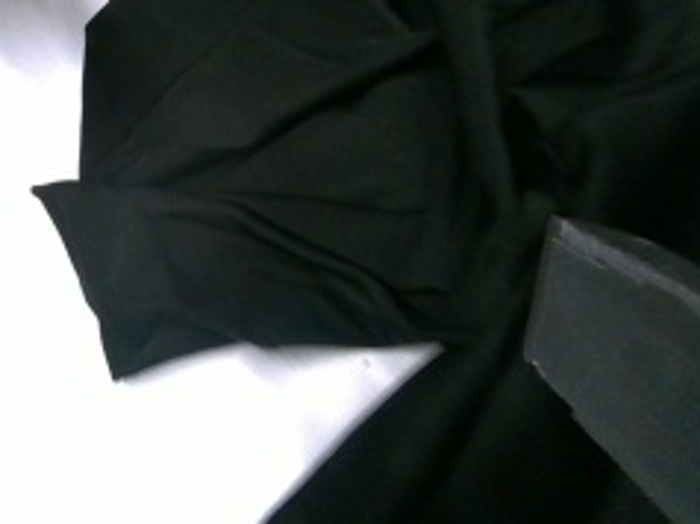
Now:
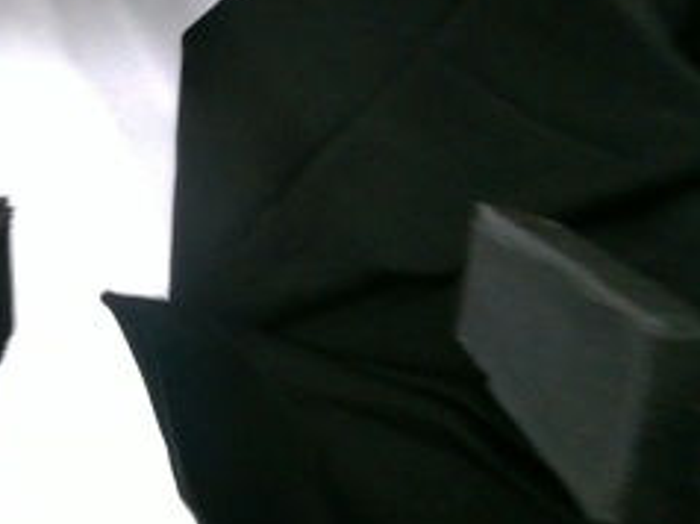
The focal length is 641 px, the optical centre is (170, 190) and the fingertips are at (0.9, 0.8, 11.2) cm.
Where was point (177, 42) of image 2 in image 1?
[81, 32]
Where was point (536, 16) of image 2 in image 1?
out of view
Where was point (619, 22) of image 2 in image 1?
out of view
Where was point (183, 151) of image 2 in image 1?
[86, 97]
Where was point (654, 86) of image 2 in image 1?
[368, 24]
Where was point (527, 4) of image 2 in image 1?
out of view
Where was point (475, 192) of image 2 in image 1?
[264, 96]
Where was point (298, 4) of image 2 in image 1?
[159, 0]
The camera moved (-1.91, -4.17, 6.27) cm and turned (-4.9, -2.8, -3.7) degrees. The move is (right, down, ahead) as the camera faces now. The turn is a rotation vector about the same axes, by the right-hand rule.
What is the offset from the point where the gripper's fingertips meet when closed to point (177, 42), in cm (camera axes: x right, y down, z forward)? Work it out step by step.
Match in image 1: (81, 32)
Lens distortion: small
Corrected for the turn = (81, 32) rotated by (4.9, 2.8, 3.7) degrees = (123, -31)
Parallax in y = -31 - 42 = -73 px
Pixels from centre = -31 - 190 = -221 px
Depth = (focal length · move down - pixels from centre · move ahead) / parallax = (641 · (-4.17) - (-221) · 6.27) / (-73) = (-2672.97 - (-1385.67)) / (-73) = -1287.3 / (-73) = 17.6 cm
Right of the camera = (x - centre x) · depth / focal length = (177 - 170) · 17.6 / 641 = 0.2 cm
Down from the camera = (y - centre y) · depth / focal length = (42 - 190) · 17.6 / 641 = -4.1 cm
Offset = (right, down, depth) - fingertips = (0.2, -4.1, 17.6) - (0.9, 0.8, 11.2) = (-0.7, -4.9, 6.4) cm
Between the fingers? no
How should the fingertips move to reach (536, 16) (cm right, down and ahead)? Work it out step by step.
Match in image 1: out of view, so can't triangulate
Depth by eye ≈ 13.4 cm
Right of the camera = (x - centre x) · depth / focal length = (536 - 170) · 13.4 / 641 = 7.7 cm
Down from the camera = (y - centre y) · depth / focal length = (16 - 190) · 13.4 / 641 = -3.6 cm
Offset = (right, down, depth) - fingertips = (7.7, -3.6, 13.4) - (0.9, 0.8, 11.2) = (6.8, -4.4, 2.2) cm
Between the fingers? no
